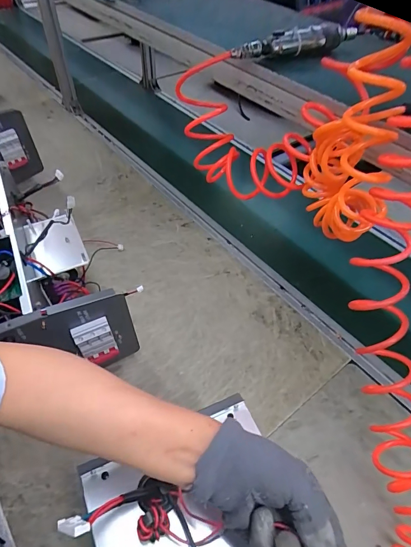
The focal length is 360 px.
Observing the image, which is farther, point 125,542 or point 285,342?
point 285,342

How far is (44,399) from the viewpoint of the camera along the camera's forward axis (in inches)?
11.08

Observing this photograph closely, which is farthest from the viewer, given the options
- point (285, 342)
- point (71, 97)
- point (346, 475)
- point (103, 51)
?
point (103, 51)

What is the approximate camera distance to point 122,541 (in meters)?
0.355

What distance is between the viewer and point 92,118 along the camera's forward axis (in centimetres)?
124.0

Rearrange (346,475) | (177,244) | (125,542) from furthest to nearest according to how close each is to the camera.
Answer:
(177,244) → (346,475) → (125,542)

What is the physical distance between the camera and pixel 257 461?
0.892 ft

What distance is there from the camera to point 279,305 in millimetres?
761

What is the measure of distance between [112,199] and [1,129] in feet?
1.006

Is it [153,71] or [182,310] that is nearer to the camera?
[182,310]

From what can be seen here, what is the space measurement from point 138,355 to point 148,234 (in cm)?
33.3

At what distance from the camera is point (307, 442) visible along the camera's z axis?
58.3cm

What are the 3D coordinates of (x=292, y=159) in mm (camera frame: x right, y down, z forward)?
(135, -178, 551)

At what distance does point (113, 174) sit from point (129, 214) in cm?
18.2

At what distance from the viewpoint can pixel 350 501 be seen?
21.25 inches

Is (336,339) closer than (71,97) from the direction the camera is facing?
Yes

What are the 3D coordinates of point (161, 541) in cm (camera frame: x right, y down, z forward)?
(-4.4, 27.0, 35.7)

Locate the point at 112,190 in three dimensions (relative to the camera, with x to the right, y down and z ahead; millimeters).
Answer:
(-263, -234, 1001)

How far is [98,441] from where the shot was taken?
0.286 meters

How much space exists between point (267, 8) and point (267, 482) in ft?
3.123

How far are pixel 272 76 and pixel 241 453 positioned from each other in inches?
22.04

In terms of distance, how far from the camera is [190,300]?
0.758m

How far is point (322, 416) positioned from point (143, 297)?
1.362ft
